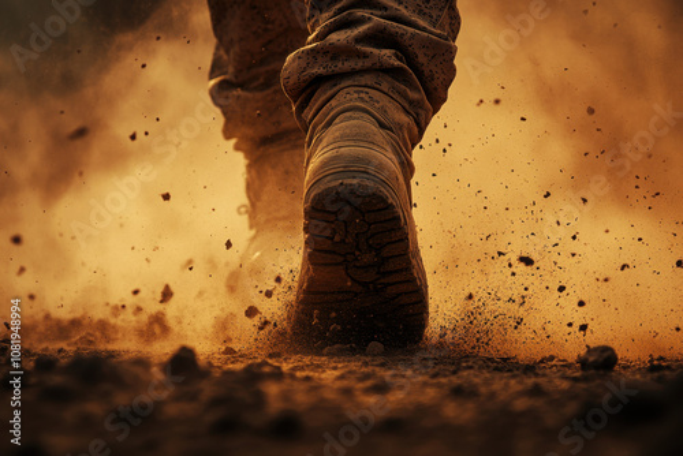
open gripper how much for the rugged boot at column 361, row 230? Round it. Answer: It measures about 0.10 m.
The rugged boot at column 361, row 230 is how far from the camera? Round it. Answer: That's 0.82 m.
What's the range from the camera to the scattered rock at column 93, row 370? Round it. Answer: About 0.66 m.
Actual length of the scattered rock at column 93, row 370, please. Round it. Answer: 0.04 m end to end.
